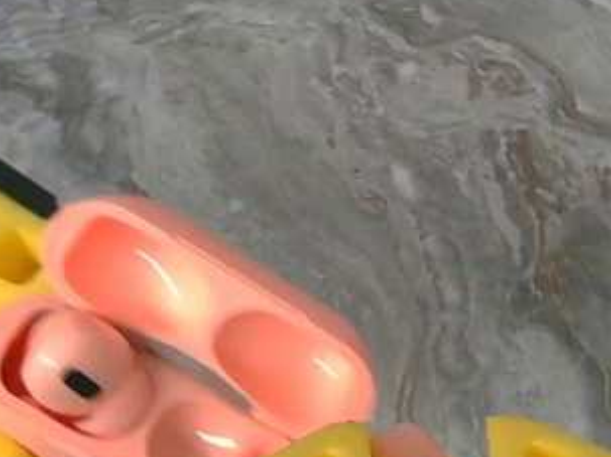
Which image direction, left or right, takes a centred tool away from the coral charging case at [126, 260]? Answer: right
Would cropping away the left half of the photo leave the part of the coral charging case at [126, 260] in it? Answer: no
